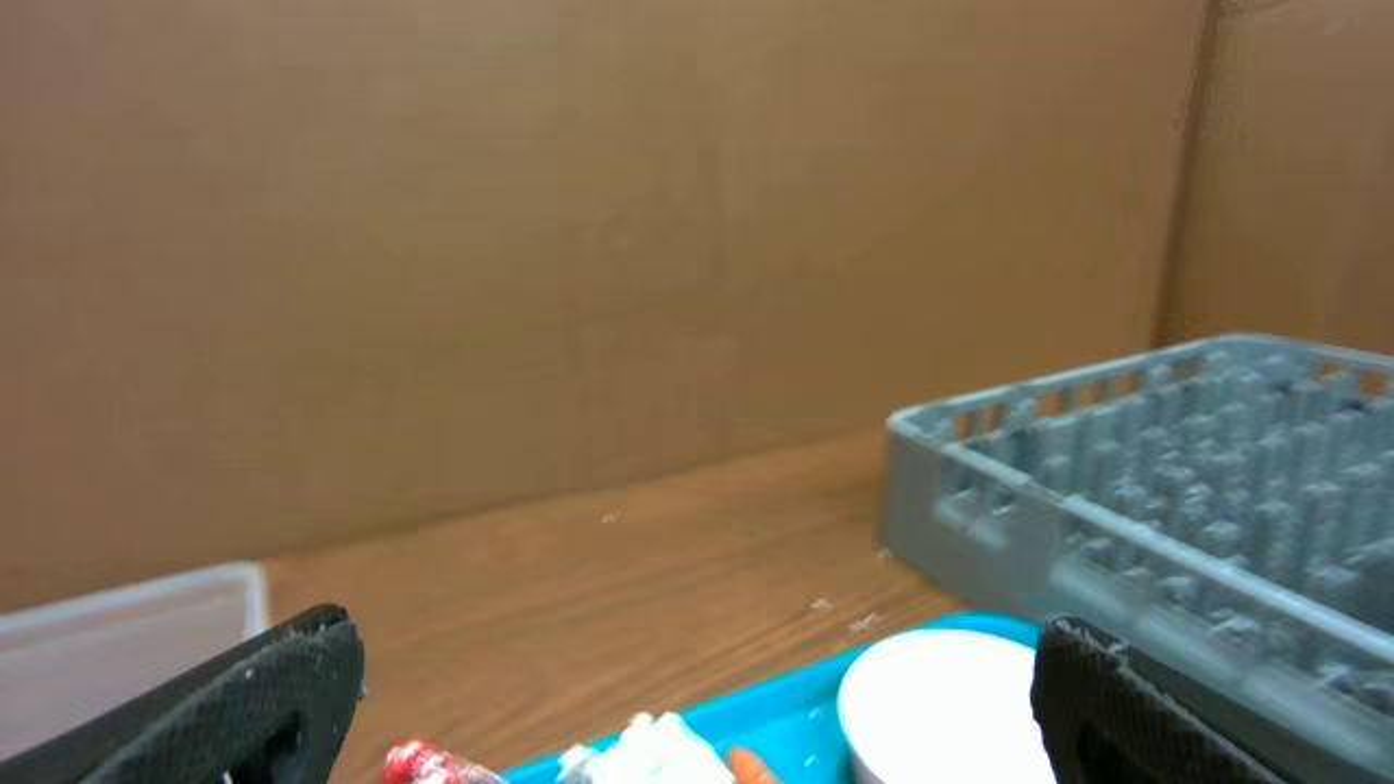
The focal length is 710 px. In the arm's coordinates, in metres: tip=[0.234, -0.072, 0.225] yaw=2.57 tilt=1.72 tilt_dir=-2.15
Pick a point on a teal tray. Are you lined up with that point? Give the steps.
Teal tray: pixel (776, 719)
Spot straight below the gripper: below the picture
Offset right in the picture: about 0.039 m
Offset up in the picture: about 0.237 m
Picture right, in the arm's axes = (cos(yaw), sin(yaw)) = (cos(2.57), sin(2.57)) = (-0.841, 0.541)
Picture up, in the arm's axes = (-sin(yaw), cos(yaw)) = (-0.541, -0.841)
Move = offset right * picture right + offset up * picture up = 0.039 * (-0.841, 0.541) + 0.237 * (-0.541, -0.841) = (-0.161, -0.178) m
New position = tip + move = (0.234, -0.072) + (-0.161, -0.178) = (0.073, -0.250) m
Length of the move = sqrt((-0.161)^2 + (-0.178)^2) = 0.240 m
Lined up (within 0.02 m)? 0.240 >= 0.02, so no
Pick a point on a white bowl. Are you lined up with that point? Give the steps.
White bowl: pixel (937, 717)
Spot straight below the gripper: below the picture
Offset right in the picture: about 0.111 m
Offset up in the picture: about 0.192 m
Picture right, in the arm's axes = (cos(yaw), sin(yaw)) = (cos(2.57), sin(2.57)) = (-0.841, 0.541)
Picture up, in the arm's axes = (-sin(yaw), cos(yaw)) = (-0.541, -0.841)
Move = offset right * picture right + offset up * picture up = 0.111 * (-0.841, 0.541) + 0.192 * (-0.541, -0.841) = (-0.197, -0.101) m
New position = tip + move = (0.234, -0.072) + (-0.197, -0.101) = (0.037, -0.173) m
Length of the move = sqrt((-0.197)^2 + (-0.101)^2) = 0.221 m
Lined up (within 0.02 m)? 0.221 >= 0.02, so no
